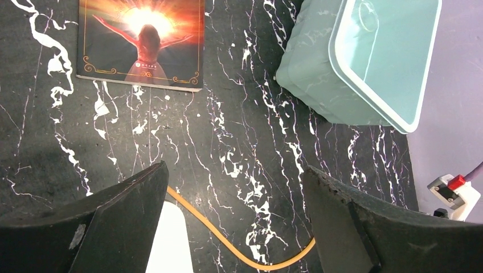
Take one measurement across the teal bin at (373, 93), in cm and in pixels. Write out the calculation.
Real size: about 23.0 cm
Edges: (288, 42), (427, 69)
Size in pixels = sqrt((427 - 288)^2 + (69 - 42)^2) = 142 px
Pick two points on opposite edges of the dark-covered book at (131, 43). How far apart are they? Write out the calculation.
Real size: about 14.4 cm
Edges: (78, 42), (203, 46)
Size in pixels = sqrt((203 - 78)^2 + (46 - 42)^2) = 125 px
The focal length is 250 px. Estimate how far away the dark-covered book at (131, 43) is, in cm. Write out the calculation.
Depth = focal length * real size / size in pixels = 250 * 14.4 / 125 = 28.8 cm
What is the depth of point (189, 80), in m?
0.32
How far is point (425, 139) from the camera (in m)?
0.64
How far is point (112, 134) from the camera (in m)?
0.29
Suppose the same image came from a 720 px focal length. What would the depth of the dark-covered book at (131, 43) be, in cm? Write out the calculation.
Depth = focal length * real size / size in pixels = 720 * 14.4 / 125 = 82.9 cm
